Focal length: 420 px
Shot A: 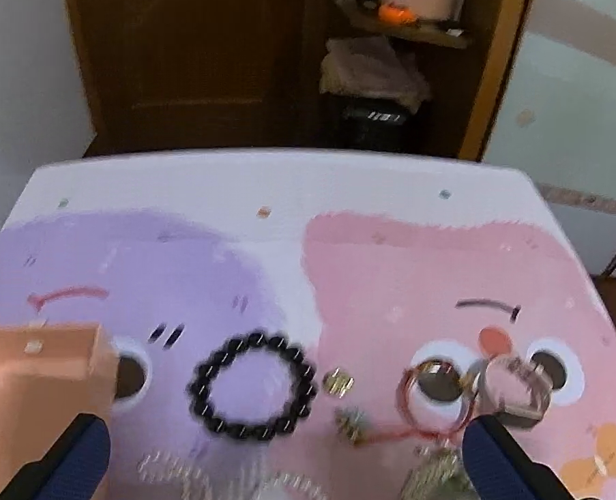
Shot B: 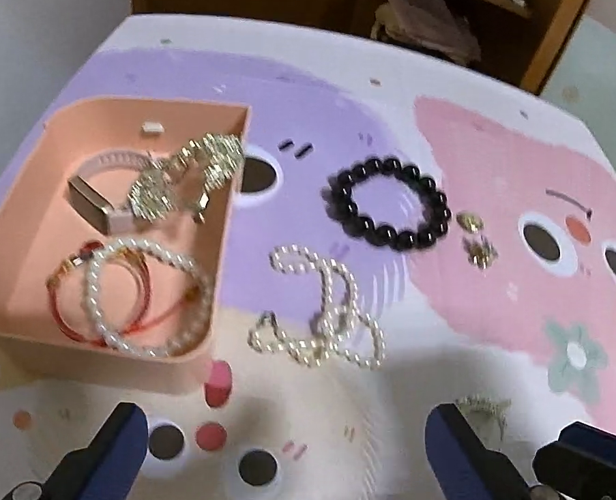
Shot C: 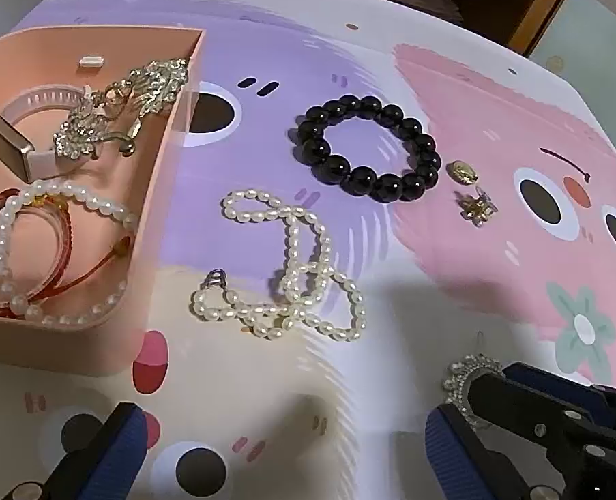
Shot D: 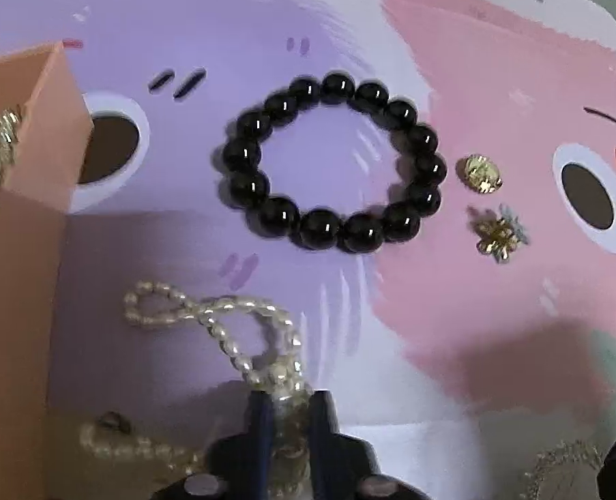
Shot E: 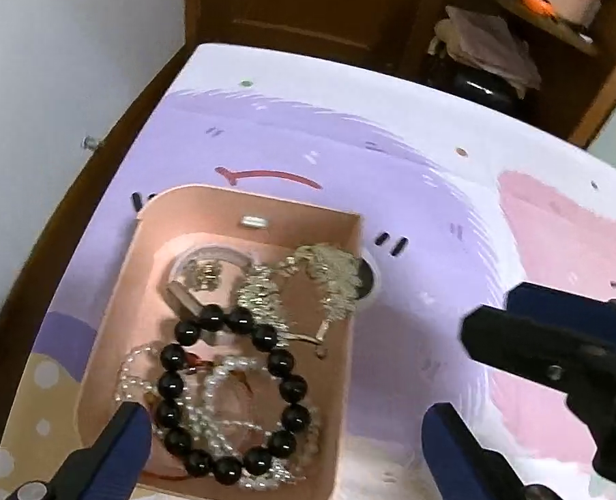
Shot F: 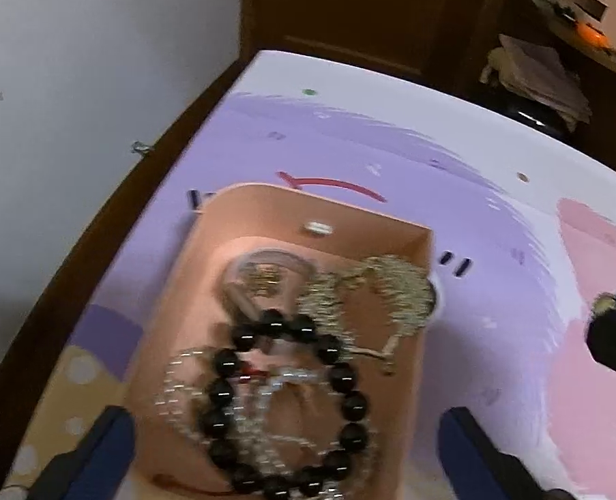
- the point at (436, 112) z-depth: 42.1 centimetres
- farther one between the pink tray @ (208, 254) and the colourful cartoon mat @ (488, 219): The colourful cartoon mat
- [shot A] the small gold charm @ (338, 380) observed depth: 30.0 centimetres
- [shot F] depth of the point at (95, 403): 19.6 centimetres
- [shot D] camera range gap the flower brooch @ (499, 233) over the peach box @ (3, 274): 6.7 centimetres
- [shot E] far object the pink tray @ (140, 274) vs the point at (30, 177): The point at (30, 177)
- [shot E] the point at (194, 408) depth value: 20.3 centimetres
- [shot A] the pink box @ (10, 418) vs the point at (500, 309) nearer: The pink box @ (10, 418)
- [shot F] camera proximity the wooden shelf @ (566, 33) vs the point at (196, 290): The point at (196, 290)
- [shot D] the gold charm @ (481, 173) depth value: 17.7 centimetres
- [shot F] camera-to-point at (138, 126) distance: 106.8 centimetres
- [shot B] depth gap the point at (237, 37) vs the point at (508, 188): 7.7 centimetres
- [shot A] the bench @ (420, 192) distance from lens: 47.3 centimetres
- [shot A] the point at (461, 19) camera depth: 88.3 centimetres
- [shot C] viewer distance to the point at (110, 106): 18.5 centimetres
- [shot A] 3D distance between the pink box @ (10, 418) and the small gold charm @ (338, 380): 25.8 centimetres
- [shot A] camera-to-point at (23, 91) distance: 100.1 centimetres
